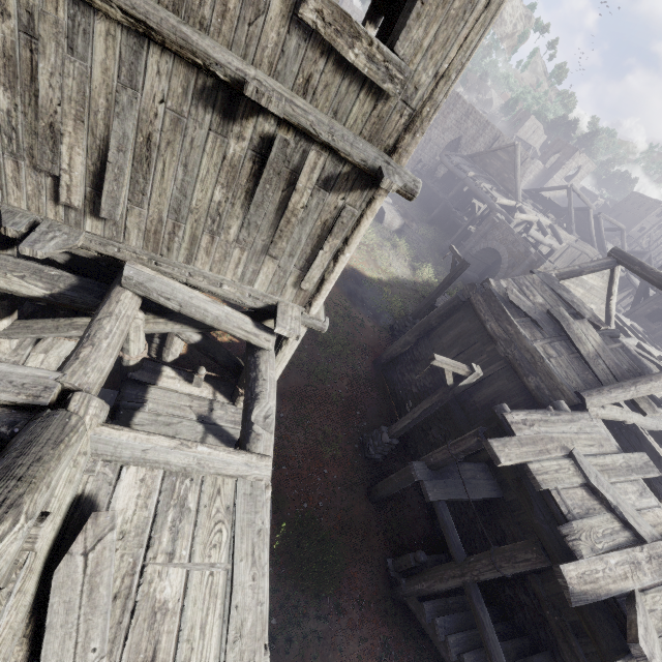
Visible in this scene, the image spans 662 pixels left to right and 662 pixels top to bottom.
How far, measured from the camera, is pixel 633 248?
5734 centimetres

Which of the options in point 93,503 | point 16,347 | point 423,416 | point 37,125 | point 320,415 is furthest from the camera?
point 320,415

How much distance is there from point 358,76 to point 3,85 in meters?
3.79

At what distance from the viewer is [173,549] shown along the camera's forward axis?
323cm

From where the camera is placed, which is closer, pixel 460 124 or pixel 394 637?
pixel 394 637

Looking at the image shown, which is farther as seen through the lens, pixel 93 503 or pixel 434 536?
pixel 434 536

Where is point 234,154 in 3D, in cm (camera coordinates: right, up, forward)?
(-122, 223, 418)

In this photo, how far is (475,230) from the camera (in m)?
27.7

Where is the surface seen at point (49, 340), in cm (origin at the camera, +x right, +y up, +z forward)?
(-532, -19, 625)

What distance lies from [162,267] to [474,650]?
30.9 ft

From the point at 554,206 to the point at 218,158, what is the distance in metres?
44.9

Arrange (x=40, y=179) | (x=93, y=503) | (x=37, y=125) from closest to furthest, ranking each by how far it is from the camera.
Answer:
(x=93, y=503), (x=37, y=125), (x=40, y=179)

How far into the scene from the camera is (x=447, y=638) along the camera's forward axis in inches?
271

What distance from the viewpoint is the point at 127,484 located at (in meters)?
3.29

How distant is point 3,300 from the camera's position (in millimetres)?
5180

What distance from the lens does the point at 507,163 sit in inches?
1115

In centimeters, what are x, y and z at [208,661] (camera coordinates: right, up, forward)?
(-109, -293, 294)

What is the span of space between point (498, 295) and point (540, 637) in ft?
28.4

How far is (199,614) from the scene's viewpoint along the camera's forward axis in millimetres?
3074

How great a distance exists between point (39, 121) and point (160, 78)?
57.8 inches

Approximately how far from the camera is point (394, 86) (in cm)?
381

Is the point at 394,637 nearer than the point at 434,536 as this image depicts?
Yes

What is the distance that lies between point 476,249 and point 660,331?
12.8m
